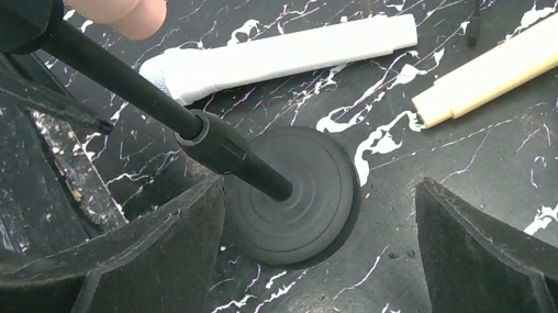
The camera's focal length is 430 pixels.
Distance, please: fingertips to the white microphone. roughly 241 millimeters
